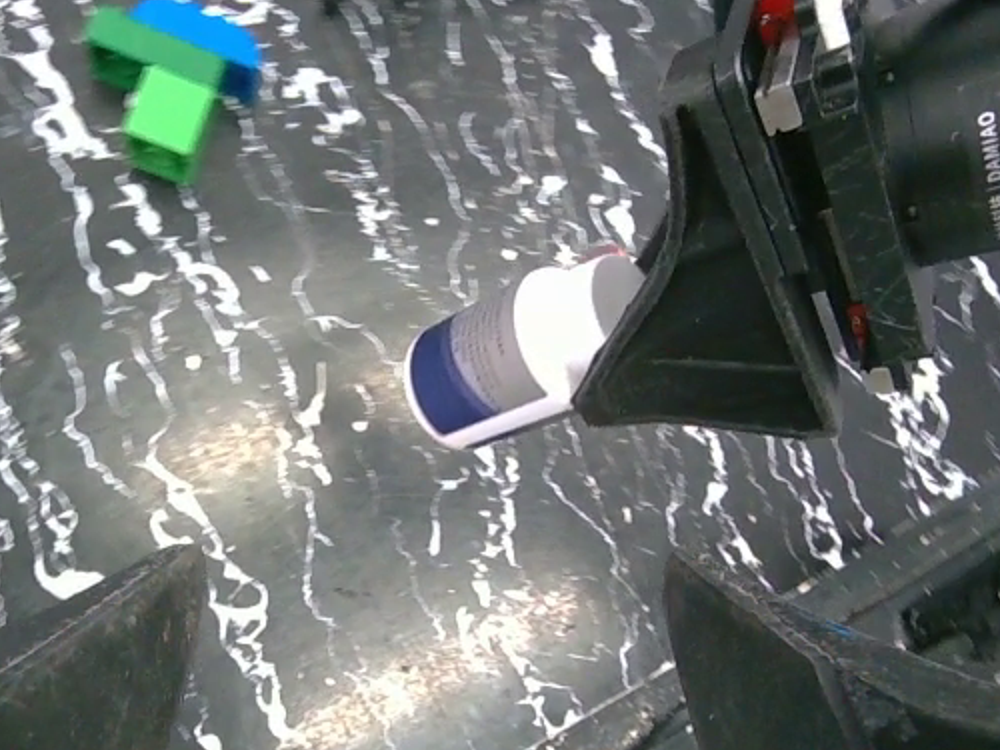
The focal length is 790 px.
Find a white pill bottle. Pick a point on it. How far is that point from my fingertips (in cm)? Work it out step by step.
Where the fingertips would meet: pixel (433, 566), depth ≈ 14.9 cm
White pill bottle: pixel (495, 373), depth ≈ 26.0 cm
Forward = object depth - fingertip depth = 26.0 - 14.9 = 11.1 cm
Right of the fingertips ≈ 1.9 cm
Down from the fingertips ≈ -5.0 cm
Distance = √(forward² + right² + down²) = √(11.1² + 1.9² + (-5.0)²) = 12.3 cm
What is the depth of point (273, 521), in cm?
40.0
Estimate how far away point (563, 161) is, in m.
0.48
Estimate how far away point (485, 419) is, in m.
0.28
